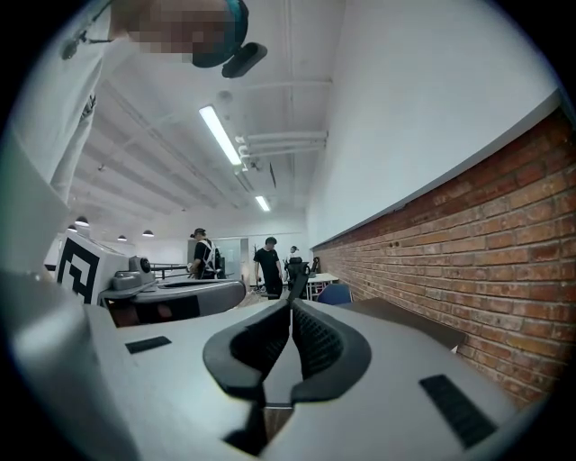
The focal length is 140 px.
Question: Depth check: which is nearer the camera, the spot at pixel <281, 186> or the spot at pixel <334, 159>? Tell me briefly.
Answer: The spot at pixel <334, 159>, by the look of it.

Question: Depth check: which is nearer the camera, the spot at pixel <298, 186> or the spot at pixel <293, 107>? Tell me briefly.
Answer: The spot at pixel <293, 107>, by the look of it.

Question: Depth check: which is nearer the camera, the spot at pixel <354, 259> or the spot at pixel <250, 262>? Tell me briefly.
Answer: The spot at pixel <354, 259>, by the look of it.

